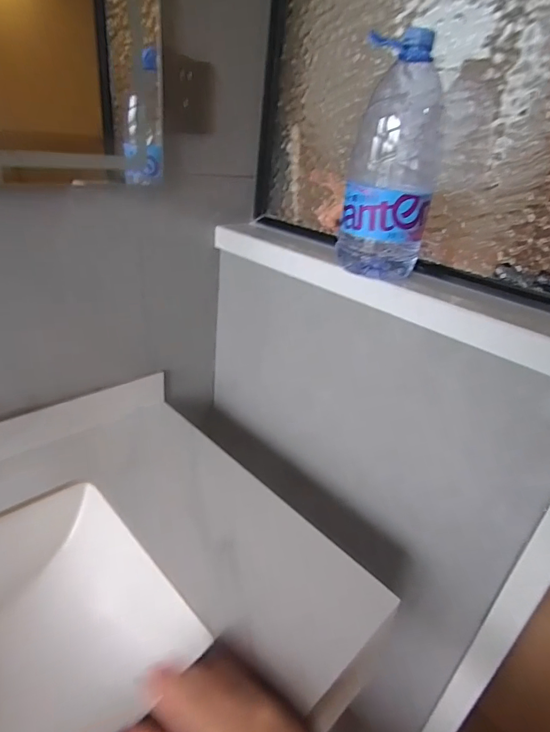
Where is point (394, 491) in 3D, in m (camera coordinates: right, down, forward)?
(0.174, 0.181, 0.617)

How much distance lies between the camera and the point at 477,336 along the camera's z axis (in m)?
0.439

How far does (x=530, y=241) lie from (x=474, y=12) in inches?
9.82

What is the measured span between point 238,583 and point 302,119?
2.119 feet

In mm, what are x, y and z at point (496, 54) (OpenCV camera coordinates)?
(234, -329, 449)

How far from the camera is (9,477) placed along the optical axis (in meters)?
0.610

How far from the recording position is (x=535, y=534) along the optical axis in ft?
1.524

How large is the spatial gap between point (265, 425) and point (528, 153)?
1.820ft

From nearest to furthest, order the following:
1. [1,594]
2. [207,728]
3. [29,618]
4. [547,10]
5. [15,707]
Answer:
1. [207,728]
2. [547,10]
3. [15,707]
4. [29,618]
5. [1,594]

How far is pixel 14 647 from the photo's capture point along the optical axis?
493mm

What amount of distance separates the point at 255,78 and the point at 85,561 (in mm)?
721

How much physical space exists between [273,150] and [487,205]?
0.361 metres

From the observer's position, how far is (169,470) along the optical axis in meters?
0.627

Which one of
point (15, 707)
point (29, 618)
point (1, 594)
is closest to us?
point (15, 707)

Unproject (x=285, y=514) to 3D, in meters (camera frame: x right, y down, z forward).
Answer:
(0.014, 0.196, 0.561)

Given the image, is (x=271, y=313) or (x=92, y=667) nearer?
(x=92, y=667)

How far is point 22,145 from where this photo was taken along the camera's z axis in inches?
77.33

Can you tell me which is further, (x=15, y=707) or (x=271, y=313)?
(x=271, y=313)

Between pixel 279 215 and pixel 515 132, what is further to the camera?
pixel 279 215

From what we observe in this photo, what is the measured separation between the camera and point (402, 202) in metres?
0.465

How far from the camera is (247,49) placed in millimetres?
622

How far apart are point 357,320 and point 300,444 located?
0.848 feet

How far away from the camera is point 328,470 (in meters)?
0.700
